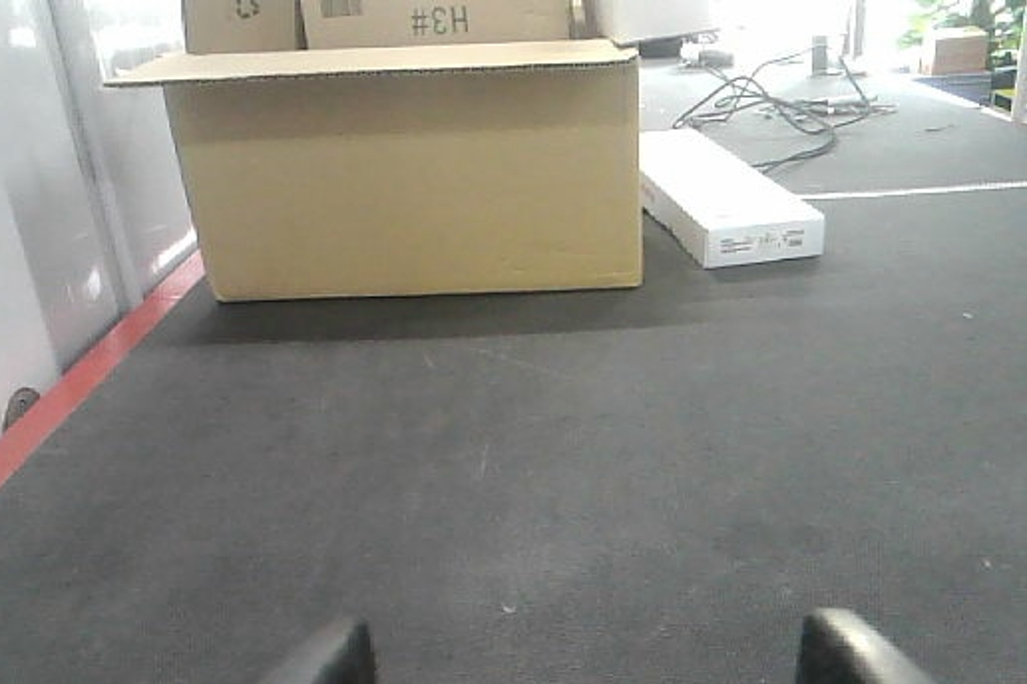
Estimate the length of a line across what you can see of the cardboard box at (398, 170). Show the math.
Real span ≈ 44.6 cm
Endpoints: (183, 178), (634, 162)
Span in the image = √((634 - 183)² + (178 - 162)²) = 451 px
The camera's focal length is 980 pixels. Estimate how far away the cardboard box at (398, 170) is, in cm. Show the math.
Distance from the camera = focal length × real span / span in the image = 980 × 44.6 / 451 = 96.9 cm
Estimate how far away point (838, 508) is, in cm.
63.1
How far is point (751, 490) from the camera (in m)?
0.66
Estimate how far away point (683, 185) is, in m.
1.23
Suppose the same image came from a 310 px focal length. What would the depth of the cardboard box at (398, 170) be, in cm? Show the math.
Distance from the camera = focal length × real span / span in the image = 310 × 44.6 / 451 = 30.7 cm
